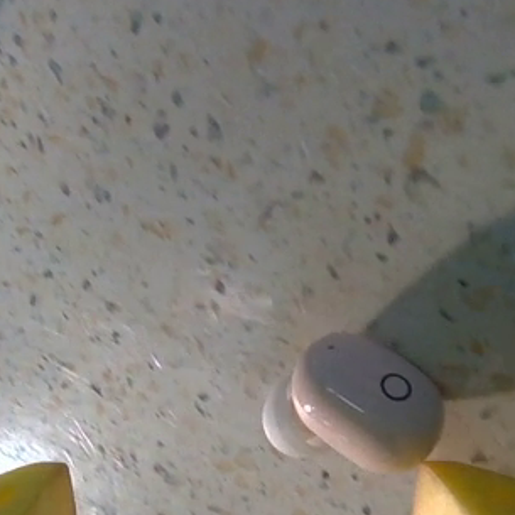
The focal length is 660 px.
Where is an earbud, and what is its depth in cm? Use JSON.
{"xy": [353, 397], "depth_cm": 9.1}
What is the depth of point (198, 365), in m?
0.116
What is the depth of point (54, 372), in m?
0.137
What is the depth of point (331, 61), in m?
0.088
